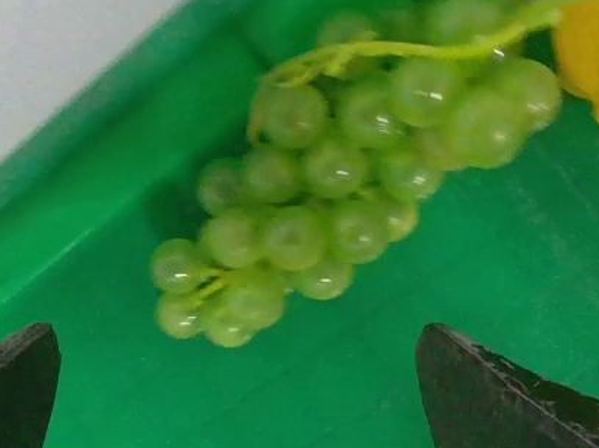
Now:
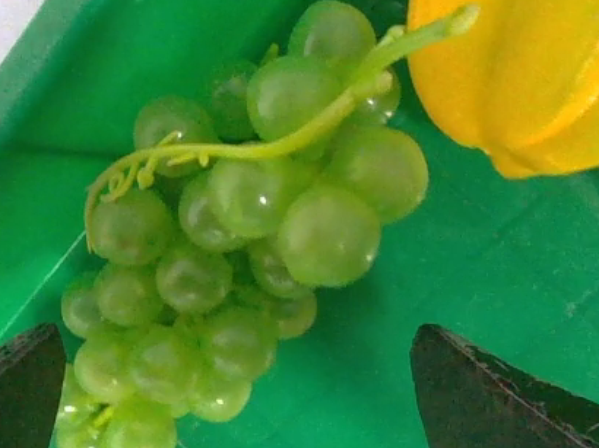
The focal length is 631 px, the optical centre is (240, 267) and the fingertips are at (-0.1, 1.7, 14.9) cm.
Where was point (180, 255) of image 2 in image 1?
[329, 145]
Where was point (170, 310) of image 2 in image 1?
[305, 192]
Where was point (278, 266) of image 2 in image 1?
[410, 166]
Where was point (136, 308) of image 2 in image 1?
[278, 187]
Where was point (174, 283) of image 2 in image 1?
[321, 167]
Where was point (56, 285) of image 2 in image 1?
[172, 178]
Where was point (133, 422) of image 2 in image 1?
[252, 287]
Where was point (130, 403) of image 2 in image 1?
[250, 272]
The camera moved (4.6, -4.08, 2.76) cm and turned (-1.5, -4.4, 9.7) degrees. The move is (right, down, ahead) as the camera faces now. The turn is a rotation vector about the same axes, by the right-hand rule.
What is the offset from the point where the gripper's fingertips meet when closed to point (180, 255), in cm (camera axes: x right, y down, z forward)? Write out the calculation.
Match in image 1: (329, 145)
Lens distortion: small
Without the rotation = (329, 145) rotated by (1.5, 4.4, -9.7) degrees = (356, 109)
Parallax in x = 356 − 180 = 176 px
Pixels from centre = 356 − 240 = 116 px
Depth = (focal length × move right − pixels from centre × move ahead) / parallax = (631 × 4.6 − 116 × 2.76) / 176 = (2902.6 − 320.16) / 176 = 2582.44 / 176 = 14.7 cm
Right of the camera = (x − centre x) × depth / focal length = (180 − 240) × 14.7 / 631 = -1.4 cm
Down from the camera = (y − centre y) × depth / focal length = (255 − 267) × 14.7 / 631 = -0.3 cm
Offset = (right, down, depth) − fingertips = (-1.4, -0.3, 14.7) − (-0.1, 1.7, 14.9) = (-1.3, -2.0, -0.2) cm
If I closed now, would that point be between the fingertips? maybe
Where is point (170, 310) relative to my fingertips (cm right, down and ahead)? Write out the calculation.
Match in image 1: (305, 192)
Lens distortion: small
Without the rotation = (305, 192) rotated by (1.5, 4.4, -9.7) degrees = (339, 160)
Parallax in x = 339 − 170 = 169 px
Pixels from centre = 339 − 240 = 99 px
Depth = (focal length × move right − pixels from centre × move ahead) / parallax = (631 × 4.6 − 99 × 2.76) / 169 = (2902.6 − 273.24) / 169 = 2629.36 / 169 = 15.6 cm
Right of the camera = (x − centre x) × depth / focal length = (170 − 240) × 15.6 / 631 = -1.7 cm
Down from the camera = (y − centre y) × depth / focal length = (310 − 267) × 15.6 / 631 = 1.1 cm
Offset = (right, down, depth) − fingertips = (-1.7, 1.1, 15.6) − (-0.1, 1.7, 14.9) = (-1.6, -0.6, 0.7) cm
If I closed now, would that point be between the fingertips? maybe
